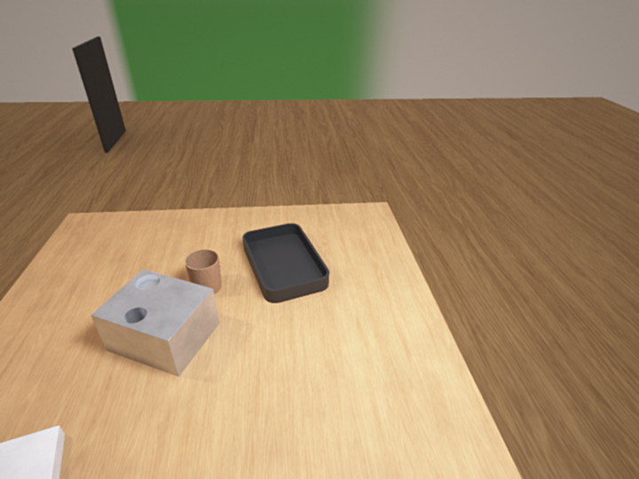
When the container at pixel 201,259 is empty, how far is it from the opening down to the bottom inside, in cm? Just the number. 5.9
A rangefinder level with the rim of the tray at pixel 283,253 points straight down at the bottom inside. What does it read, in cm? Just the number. 2.3
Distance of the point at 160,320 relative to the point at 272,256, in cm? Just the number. 26.8
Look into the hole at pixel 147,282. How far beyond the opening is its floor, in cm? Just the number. 0.9
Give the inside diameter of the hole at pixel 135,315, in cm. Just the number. 2.9
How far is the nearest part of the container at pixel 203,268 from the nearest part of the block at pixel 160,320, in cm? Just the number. 3.8
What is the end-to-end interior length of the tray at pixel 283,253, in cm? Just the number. 17.4
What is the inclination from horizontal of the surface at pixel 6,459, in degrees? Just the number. 0
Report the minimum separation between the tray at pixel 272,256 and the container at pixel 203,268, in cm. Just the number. 5.8
